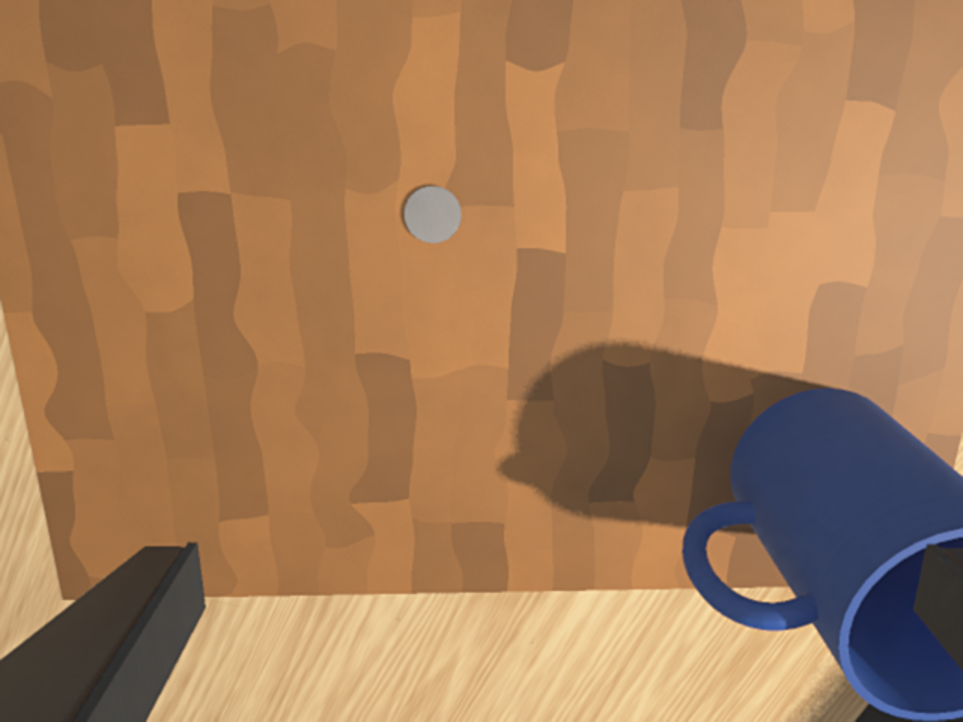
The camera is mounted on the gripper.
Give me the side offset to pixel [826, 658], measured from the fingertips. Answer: 16.3 cm to the right
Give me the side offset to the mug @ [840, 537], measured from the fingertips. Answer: 11.3 cm to the right
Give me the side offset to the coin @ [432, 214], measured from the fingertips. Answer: 3.1 cm to the left
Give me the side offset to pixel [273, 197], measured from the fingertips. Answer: 9.4 cm to the left
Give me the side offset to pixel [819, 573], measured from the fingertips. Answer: 10.7 cm to the right
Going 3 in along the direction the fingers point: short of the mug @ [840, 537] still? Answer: yes
